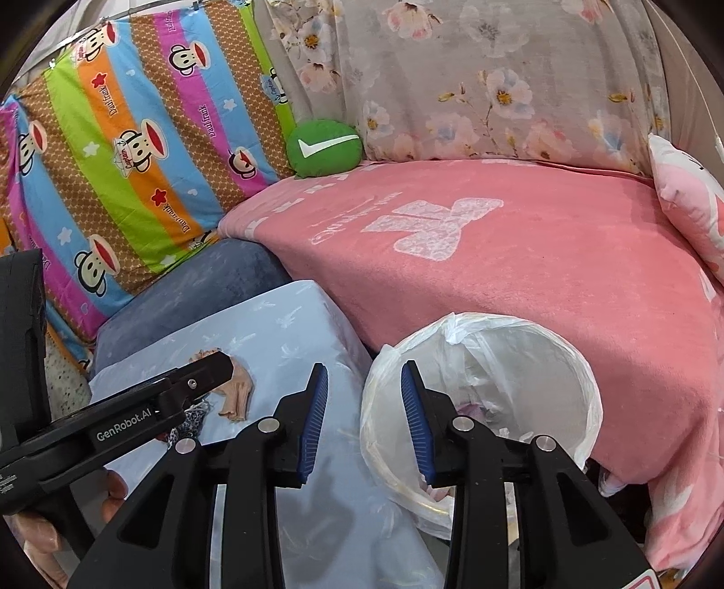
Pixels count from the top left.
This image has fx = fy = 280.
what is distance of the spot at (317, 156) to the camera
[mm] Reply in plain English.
The distance from the camera to the spot at (317, 156) is 1117 mm.
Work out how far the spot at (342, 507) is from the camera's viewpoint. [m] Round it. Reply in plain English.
The z-distance from the camera to the spot at (342, 507) is 0.20 m.
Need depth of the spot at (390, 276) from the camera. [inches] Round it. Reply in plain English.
In this image, the depth of the spot at (390, 276) is roughly 17 in.
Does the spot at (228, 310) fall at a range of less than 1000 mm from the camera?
yep
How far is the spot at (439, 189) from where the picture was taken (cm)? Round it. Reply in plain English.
Seen from the camera, the spot at (439, 189) lies at a depth of 65 cm.
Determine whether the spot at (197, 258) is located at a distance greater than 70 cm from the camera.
yep
